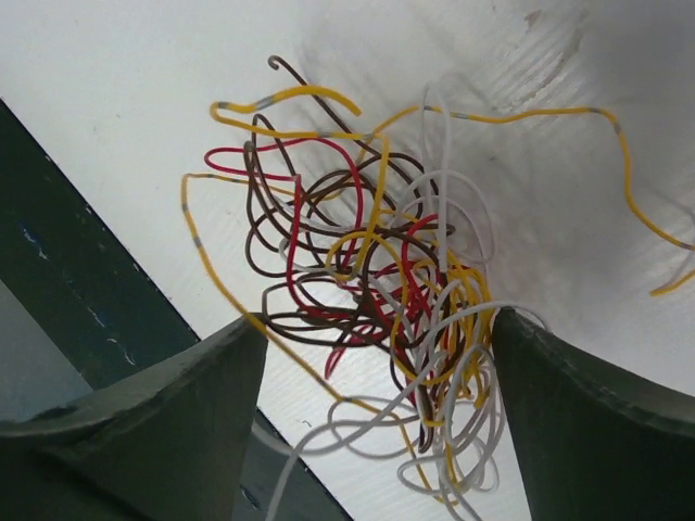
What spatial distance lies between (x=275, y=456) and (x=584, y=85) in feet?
0.84

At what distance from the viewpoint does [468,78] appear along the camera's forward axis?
16.2cm

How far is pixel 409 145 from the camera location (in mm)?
180

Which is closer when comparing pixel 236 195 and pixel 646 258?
pixel 646 258

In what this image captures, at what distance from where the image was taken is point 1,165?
31.3cm

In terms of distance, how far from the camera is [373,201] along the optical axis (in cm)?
19.5

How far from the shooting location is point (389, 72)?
175 mm

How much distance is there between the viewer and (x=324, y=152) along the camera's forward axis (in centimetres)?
19.9

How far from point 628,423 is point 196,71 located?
0.708ft

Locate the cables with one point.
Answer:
[378, 262]

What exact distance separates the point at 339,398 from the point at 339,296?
0.06m

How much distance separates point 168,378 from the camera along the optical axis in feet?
0.31

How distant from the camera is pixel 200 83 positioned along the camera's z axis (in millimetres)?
217

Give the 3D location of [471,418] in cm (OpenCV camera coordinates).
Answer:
(5.3, 6.8, 19.6)

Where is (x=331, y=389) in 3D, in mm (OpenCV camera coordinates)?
(-8, 67, 244)

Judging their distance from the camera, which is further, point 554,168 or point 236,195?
point 236,195

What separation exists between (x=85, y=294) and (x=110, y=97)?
5.47 inches
